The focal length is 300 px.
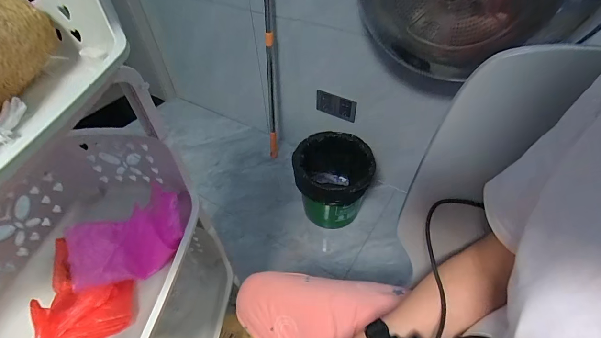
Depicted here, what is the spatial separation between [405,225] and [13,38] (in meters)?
0.505

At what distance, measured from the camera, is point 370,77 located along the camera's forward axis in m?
1.464

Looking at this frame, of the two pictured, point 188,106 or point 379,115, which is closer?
point 379,115

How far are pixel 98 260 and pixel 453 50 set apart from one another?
2.539ft

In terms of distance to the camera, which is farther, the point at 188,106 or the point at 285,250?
the point at 188,106

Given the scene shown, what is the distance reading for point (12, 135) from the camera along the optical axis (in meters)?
0.282

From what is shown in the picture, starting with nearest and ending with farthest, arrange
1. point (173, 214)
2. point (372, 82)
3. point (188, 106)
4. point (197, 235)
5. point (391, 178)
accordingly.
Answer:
point (173, 214)
point (197, 235)
point (391, 178)
point (372, 82)
point (188, 106)

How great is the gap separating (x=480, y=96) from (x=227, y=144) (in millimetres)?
1337

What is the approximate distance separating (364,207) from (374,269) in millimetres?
251

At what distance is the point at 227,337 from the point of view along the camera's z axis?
2.517 feet

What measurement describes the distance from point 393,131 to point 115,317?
0.913 m

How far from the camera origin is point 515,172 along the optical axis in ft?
0.990

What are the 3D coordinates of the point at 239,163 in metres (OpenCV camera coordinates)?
(-0.294, -0.029, 1.446)

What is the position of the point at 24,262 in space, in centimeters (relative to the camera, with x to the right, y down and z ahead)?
(-42.8, 14.5, 47.0)

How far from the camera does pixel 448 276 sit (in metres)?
0.368

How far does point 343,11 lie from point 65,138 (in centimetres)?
89.5

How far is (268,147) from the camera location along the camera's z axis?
5.001 feet

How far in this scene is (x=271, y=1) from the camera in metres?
1.070

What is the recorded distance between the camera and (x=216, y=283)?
2.378ft

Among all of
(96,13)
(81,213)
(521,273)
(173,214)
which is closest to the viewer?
(521,273)

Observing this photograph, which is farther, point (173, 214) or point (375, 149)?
point (375, 149)

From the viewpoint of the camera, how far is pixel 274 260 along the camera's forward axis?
3.545 feet

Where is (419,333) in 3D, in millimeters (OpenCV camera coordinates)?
(138, 189, 349)
